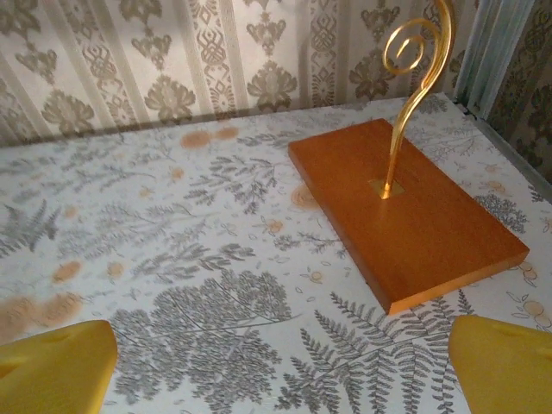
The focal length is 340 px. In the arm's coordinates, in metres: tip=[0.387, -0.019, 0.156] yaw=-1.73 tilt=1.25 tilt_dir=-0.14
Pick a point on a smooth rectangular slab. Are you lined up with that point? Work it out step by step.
Smooth rectangular slab: pixel (405, 210)
Going straight down, the gripper lands: below the image
Offset right in the image ≈ 0.101 m
Offset up in the image ≈ 0.166 m
Image right, in the arm's axes = (cos(yaw), sin(yaw)) = (cos(-1.73), sin(-1.73)) = (-0.159, -0.987)
Image up, in the arm's axes = (-sin(yaw), cos(yaw)) = (0.987, -0.159)
Move = offset right * image right + offset up * image up = 0.101 * (-0.159, -0.987) + 0.166 * (0.987, -0.159) = (0.148, -0.126) m
Target = tip + move = (0.387, -0.019) + (0.148, -0.126) = (0.535, -0.145) m
Length of the move = sqrt(0.148^2 + (-0.126)^2) = 0.194 m
Lined up (within 0.02 m)? 0.194 >= 0.02, so no
